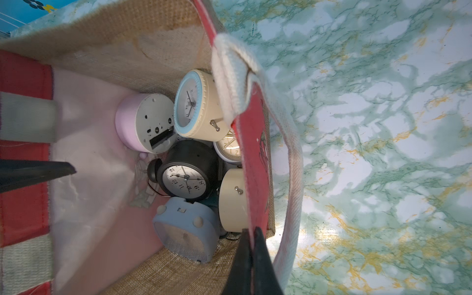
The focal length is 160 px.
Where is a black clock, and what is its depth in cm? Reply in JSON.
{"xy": [185, 175], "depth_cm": 23.9}
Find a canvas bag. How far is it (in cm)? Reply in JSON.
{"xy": [125, 45], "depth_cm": 13.1}
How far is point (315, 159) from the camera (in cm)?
29.7
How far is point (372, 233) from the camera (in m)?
0.27
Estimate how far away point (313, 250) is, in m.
0.29
